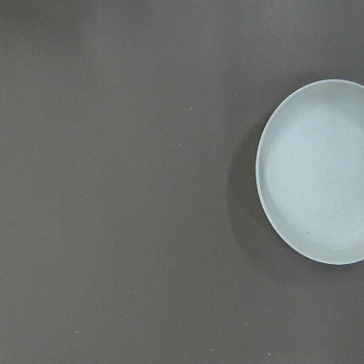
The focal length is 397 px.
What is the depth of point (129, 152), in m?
0.395
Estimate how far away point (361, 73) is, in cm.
47.5
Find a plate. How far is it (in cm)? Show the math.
Pixel: (336, 172)
Opposite edges: (335, 79), (335, 264)
Size in the image = 264 - 79 = 185 px
Real size ~ 20.3 cm
Depth = focal length * real size / size in the image = 397 * 20.3 / 185 = 43.6 cm
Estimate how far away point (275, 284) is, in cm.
42.8
